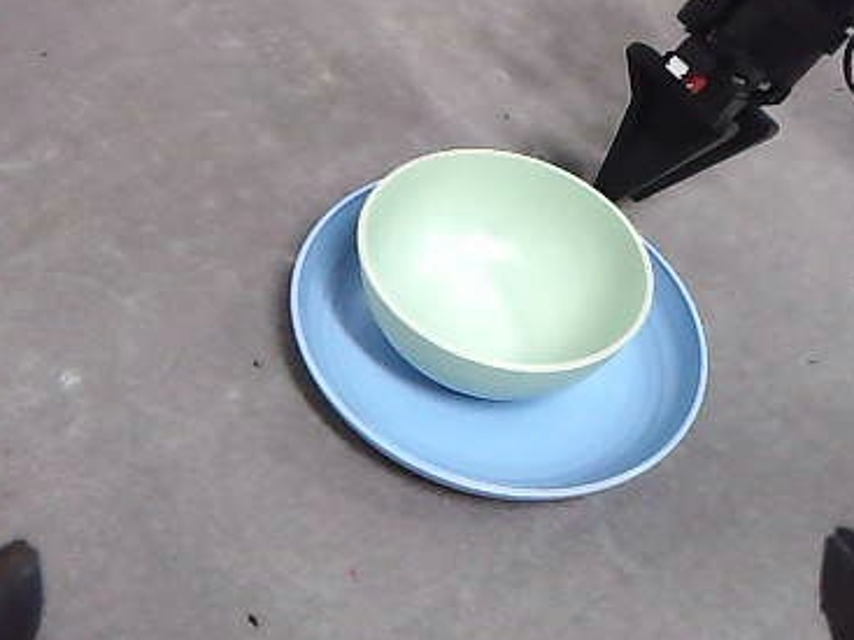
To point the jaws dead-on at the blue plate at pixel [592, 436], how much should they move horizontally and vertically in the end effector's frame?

right by 0.069 m and down by 0.150 m

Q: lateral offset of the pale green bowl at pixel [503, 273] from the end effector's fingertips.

right by 0.033 m

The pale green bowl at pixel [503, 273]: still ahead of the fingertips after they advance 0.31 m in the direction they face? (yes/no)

yes

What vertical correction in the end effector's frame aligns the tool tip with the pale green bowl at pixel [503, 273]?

down by 0.097 m

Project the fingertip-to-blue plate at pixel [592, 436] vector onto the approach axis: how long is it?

0.322 m

